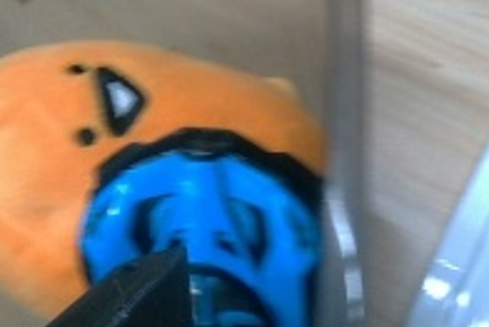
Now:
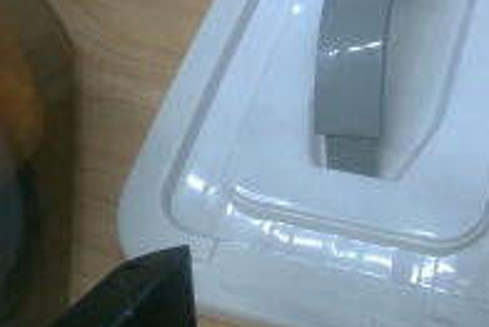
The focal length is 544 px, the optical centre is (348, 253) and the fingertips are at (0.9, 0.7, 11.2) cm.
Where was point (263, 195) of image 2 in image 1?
out of view
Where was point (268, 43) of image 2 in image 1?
out of view
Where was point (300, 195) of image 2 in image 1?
out of view
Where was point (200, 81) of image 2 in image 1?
[475, 225]
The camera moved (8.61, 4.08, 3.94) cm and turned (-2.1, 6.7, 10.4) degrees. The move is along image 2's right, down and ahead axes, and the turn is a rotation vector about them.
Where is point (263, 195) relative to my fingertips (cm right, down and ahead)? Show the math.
Same point in image 1: out of view, so can't triangulate
Estimated depth: about 19.5 cm
Right of the camera = (x - centre x) * depth / focal length = (263 - 348) * 19.5 / 544 = -3.0 cm
Down from the camera = (y - centre y) * depth / focal length = (195 - 253) * 19.5 / 544 = -2.1 cm
From the fingertips = (right, down, depth) - fingertips = (-3.0, -2.1, 19.5) - (0.9, 0.7, 11.2) = (-3.9, -2.8, 8.3) cm
Between the fingers? no
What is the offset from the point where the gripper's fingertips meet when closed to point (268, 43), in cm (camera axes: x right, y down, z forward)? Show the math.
Same point in image 1: out of view, so can't triangulate
Estimated depth: about 22.8 cm
Right of the camera = (x - centre x) * depth / focal length = (268 - 348) * 22.8 / 544 = -3.4 cm
Down from the camera = (y - centre y) * depth / focal length = (43 - 253) * 22.8 / 544 = -8.8 cm
From the fingertips = (right, down, depth) - fingertips = (-3.4, -8.8, 22.8) - (0.9, 0.7, 11.2) = (-4.3, -9.5, 11.6) cm
Between the fingers? no
